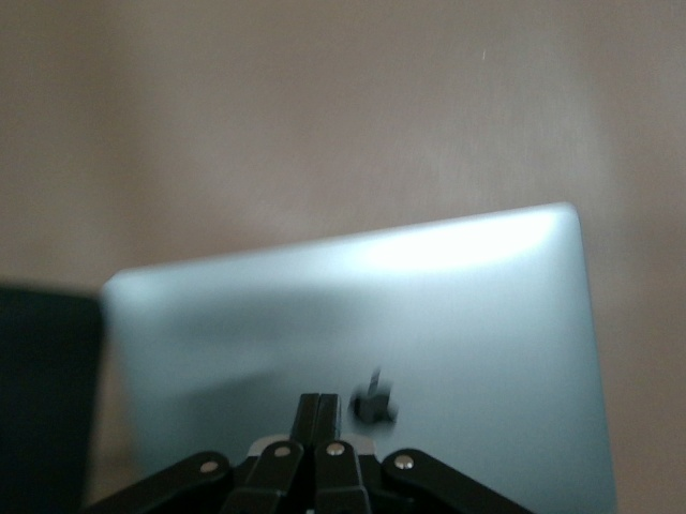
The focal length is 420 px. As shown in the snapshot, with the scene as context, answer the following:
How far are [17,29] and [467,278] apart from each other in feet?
1.068

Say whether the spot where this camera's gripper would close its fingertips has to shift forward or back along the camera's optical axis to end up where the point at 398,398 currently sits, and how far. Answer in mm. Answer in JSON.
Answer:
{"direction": "forward", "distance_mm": 106}

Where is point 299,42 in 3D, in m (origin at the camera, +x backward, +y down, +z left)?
(-0.265, -0.141, 0.030)

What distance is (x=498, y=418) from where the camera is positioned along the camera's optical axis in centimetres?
27.3

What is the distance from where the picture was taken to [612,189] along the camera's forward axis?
0.275 m

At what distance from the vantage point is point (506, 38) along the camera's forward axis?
0.884 ft

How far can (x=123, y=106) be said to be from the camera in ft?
0.863

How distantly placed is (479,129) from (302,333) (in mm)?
176

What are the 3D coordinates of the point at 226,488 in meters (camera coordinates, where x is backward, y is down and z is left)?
(-0.106, 0.058, 0.031)

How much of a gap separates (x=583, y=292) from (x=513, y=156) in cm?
10.1

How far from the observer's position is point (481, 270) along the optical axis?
0.888ft

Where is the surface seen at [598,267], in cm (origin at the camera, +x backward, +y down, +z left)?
(-27.6, 0.4, -16.9)

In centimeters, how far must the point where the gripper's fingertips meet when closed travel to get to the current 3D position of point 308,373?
10.5

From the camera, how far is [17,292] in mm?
263

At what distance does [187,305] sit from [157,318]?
0.021m

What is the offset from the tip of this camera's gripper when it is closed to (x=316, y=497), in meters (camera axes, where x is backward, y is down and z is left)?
(0.074, -0.011, -0.004)

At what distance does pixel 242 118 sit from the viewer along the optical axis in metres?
0.266

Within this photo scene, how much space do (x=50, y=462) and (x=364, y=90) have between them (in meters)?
0.316

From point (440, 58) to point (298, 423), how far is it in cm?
24.0

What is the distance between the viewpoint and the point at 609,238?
0.904 feet

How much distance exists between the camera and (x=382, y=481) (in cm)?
11.0

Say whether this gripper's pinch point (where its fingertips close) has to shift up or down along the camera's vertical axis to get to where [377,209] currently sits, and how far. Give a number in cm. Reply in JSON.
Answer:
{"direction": "up", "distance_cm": 9.6}
